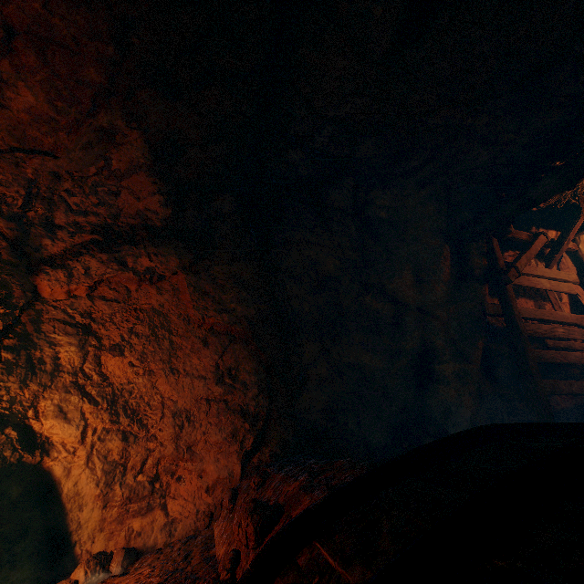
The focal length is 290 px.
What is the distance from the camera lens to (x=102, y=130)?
136 inches

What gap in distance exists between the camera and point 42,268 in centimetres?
369

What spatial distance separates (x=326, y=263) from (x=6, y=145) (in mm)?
4230

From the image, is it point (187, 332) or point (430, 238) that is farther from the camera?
point (430, 238)

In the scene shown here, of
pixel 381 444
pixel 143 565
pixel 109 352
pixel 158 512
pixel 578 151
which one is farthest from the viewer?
pixel 578 151

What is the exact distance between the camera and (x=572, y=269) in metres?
7.39

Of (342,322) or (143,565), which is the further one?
(342,322)

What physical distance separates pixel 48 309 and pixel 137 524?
270cm

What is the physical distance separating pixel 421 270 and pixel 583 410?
3.95 meters

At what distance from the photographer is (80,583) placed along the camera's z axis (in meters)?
2.75

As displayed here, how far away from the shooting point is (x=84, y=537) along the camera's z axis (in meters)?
3.21

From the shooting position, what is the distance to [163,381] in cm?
373

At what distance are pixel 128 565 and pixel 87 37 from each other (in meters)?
5.04

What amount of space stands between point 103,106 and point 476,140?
5.34m

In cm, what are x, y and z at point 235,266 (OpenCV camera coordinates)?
(-86, -38, 446)

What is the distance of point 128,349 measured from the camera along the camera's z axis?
3701 mm

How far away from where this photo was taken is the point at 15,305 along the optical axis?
11.3 feet

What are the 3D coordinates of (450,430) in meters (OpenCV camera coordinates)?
(2.71, 2.36, 4.99)

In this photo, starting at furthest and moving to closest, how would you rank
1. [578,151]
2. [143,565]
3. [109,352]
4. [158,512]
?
1. [578,151]
2. [109,352]
3. [158,512]
4. [143,565]

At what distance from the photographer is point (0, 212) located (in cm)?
338

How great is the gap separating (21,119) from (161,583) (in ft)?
14.8

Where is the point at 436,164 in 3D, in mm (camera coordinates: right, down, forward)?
(2583, -2273, 5215)

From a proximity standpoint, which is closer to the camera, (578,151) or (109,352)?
(109,352)
